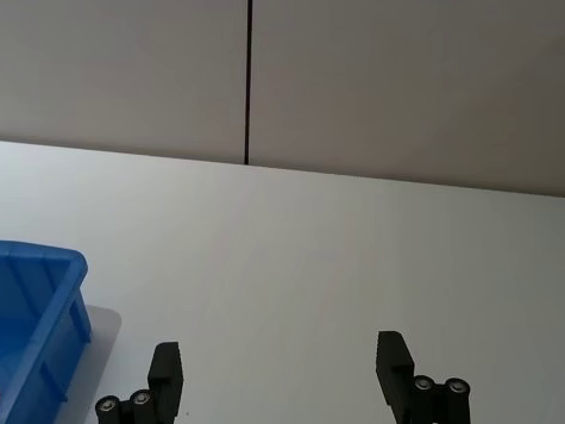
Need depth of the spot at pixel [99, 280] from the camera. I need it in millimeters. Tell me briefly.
About 385mm from the camera.
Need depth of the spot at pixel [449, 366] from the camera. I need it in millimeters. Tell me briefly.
About 343mm from the camera.
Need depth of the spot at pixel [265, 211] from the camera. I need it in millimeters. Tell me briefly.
About 467mm from the camera.
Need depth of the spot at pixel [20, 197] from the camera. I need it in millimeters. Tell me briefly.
About 459mm from the camera.
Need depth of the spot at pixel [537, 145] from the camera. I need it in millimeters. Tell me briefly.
About 488mm from the camera.
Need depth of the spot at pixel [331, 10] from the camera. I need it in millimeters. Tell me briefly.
About 424mm from the camera.
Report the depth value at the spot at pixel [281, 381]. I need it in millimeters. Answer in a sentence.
The camera is 325mm from the spot at pixel [281, 381].
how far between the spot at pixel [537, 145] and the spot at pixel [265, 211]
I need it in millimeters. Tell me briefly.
285mm
